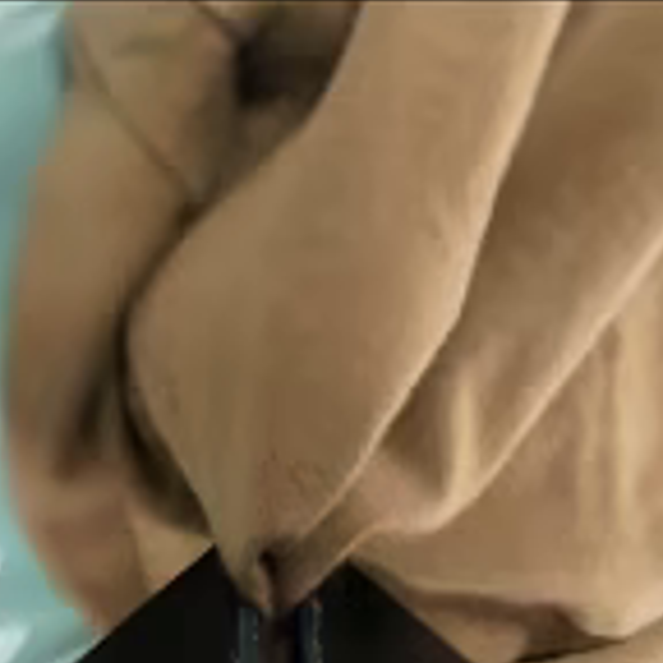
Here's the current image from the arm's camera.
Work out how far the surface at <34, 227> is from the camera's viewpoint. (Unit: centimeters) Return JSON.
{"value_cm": 15.4}
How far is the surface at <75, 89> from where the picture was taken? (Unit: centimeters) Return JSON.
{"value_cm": 15.5}
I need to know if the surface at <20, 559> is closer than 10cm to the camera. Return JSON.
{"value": false}
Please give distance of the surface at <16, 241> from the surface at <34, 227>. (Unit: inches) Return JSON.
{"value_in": 0.4}
